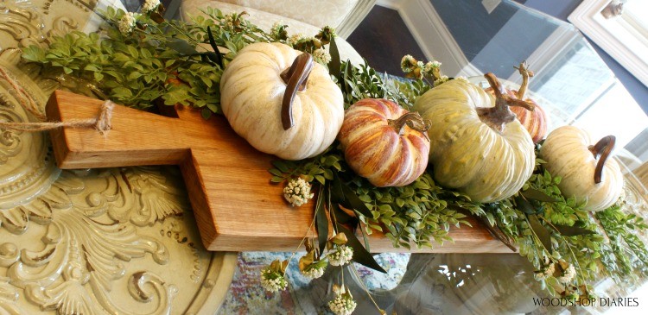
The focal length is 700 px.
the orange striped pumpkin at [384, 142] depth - 735 millimeters
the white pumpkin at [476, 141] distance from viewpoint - 793 millimeters
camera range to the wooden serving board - 683 millimeters
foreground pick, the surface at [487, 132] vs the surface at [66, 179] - The surface at [66, 179]
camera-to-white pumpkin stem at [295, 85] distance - 662 millimeters
